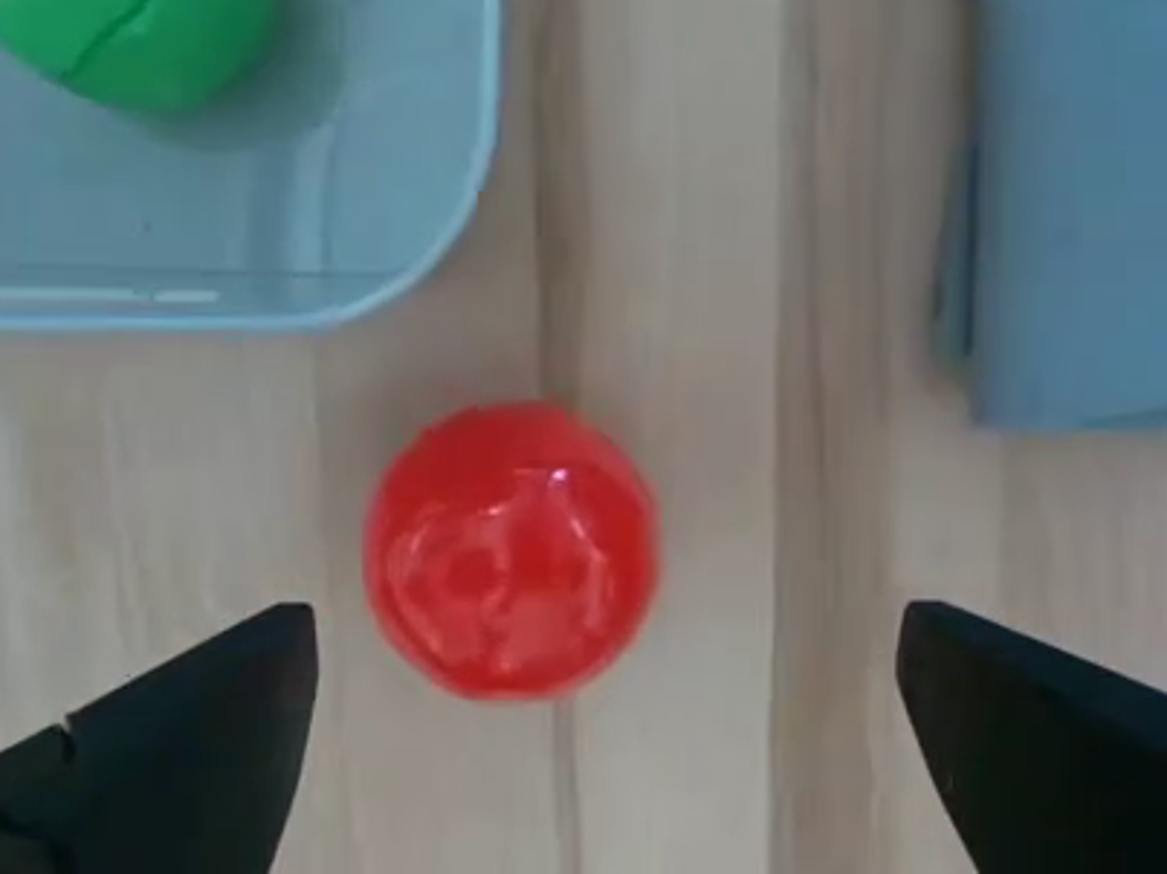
<question>After turning the image 90 degrees counterclockwise, is the green ball seen at [140, 30] below or above the red toy ball seen at [514, 519]?
A: above B: below</question>
<answer>B</answer>
<question>Suppose the green ball seen at [140, 30] and a cup placed at the exact middle of the image trade positions. Which way does the cup travel, left or right?
A: left B: right</question>
<answer>A</answer>
